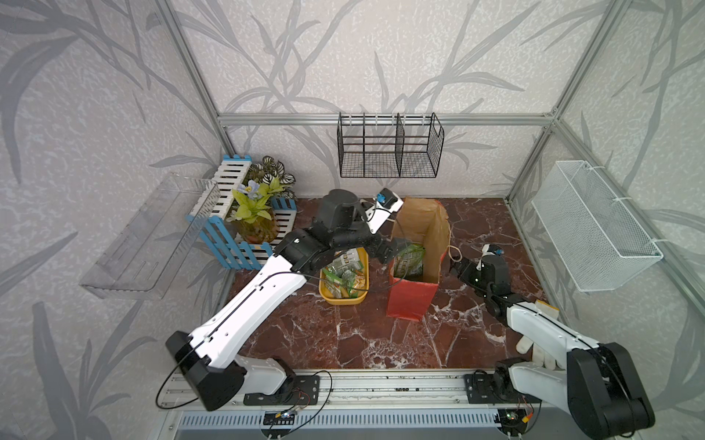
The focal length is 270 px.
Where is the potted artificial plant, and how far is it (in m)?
(255, 212), 0.851 m
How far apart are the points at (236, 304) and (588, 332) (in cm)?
100.7
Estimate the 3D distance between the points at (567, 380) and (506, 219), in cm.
80.4
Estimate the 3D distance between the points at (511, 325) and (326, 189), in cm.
90.9
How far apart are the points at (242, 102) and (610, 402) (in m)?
1.18
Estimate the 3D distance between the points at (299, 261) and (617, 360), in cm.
53.3
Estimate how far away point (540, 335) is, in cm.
53.3
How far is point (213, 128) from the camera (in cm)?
96.2
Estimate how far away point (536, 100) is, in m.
0.93
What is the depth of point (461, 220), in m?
1.16
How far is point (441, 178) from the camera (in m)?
1.21
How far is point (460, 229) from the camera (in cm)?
112.6
